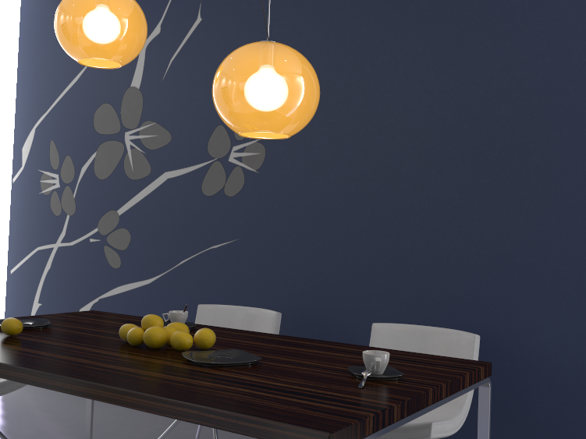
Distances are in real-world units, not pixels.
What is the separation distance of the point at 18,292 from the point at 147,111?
1.87 meters

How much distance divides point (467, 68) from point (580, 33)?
547mm

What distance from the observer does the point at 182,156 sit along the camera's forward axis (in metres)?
4.53

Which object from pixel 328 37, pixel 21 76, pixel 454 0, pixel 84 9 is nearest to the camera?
pixel 84 9

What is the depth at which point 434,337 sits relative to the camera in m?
3.14

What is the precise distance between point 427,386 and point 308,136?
2256 millimetres

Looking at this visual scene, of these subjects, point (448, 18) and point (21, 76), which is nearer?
point (448, 18)

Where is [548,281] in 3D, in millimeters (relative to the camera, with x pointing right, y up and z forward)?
(1195, -289, 3244)

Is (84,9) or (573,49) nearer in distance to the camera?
(84,9)

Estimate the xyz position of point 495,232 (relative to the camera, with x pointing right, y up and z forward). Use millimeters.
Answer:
(993, -65, 3386)

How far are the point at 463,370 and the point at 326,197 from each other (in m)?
1.83

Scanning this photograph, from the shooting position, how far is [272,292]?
4.10 metres

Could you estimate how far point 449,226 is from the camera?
11.5ft

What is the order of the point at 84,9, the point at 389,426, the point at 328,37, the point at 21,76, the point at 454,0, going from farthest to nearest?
the point at 21,76 > the point at 328,37 > the point at 454,0 > the point at 84,9 > the point at 389,426

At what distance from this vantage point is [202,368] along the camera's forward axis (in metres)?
2.12

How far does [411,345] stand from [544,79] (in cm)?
141

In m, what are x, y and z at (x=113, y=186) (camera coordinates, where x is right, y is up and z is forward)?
(-1.26, 0.23, 4.87)

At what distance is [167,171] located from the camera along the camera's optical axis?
4.60m

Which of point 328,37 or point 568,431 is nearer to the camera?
point 568,431

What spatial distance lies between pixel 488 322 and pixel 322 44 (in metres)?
1.80

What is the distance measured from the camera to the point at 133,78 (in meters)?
4.81

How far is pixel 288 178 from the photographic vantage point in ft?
13.3

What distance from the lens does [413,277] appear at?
3.61 m
